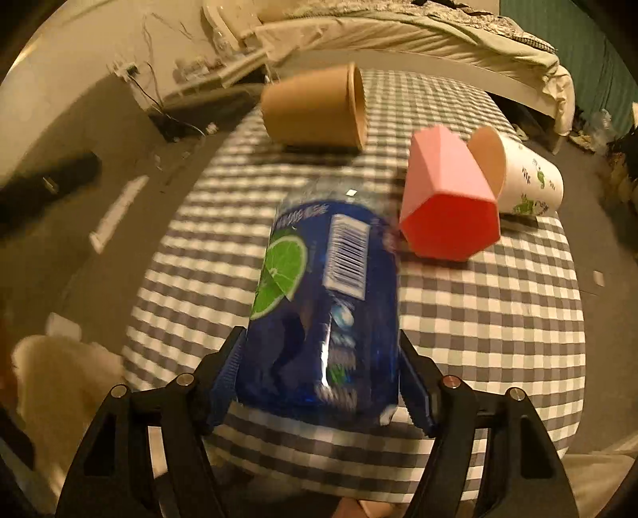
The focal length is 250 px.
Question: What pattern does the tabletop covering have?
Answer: It has a checked gingham pattern.

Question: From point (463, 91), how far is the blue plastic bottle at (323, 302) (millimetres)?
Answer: 452 millimeters

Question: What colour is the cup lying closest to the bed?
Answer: It is brown.

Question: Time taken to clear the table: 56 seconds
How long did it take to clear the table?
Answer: 56 seconds

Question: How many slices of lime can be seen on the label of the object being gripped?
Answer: One lime slice is visible.

